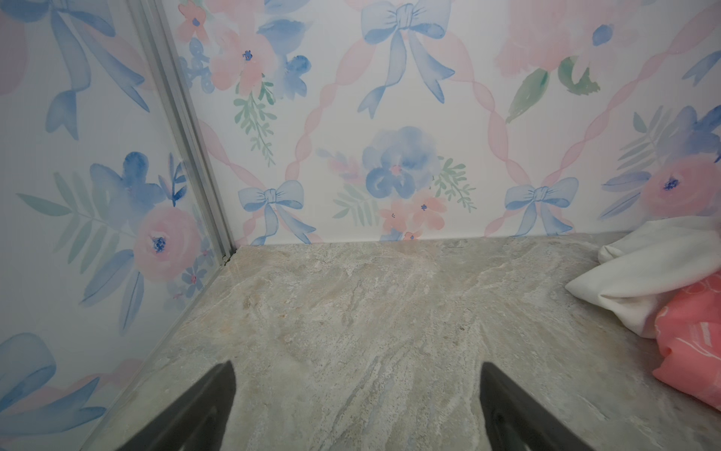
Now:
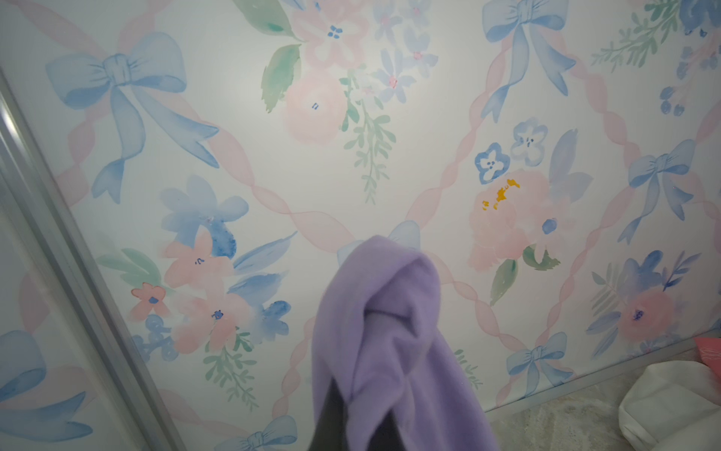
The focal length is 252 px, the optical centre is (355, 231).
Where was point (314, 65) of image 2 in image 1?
out of view
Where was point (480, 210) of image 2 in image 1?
out of view
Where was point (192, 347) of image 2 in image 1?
[225, 85]
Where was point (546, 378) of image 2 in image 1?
[543, 224]
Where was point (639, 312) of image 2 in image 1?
[673, 181]
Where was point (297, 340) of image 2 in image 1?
[313, 105]
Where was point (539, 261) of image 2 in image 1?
[575, 80]
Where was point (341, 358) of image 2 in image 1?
moved
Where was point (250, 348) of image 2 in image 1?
[272, 101]
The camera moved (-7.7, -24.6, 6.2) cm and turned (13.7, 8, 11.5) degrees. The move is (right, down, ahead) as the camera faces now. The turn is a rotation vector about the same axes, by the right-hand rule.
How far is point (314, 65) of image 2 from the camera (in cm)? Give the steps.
Match in image 1: out of view, so can't triangulate
Estimated depth ~ 33.8 cm
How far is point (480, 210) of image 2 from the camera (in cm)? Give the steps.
Match in image 1: out of view, so can't triangulate
Estimated depth ~ 43.1 cm
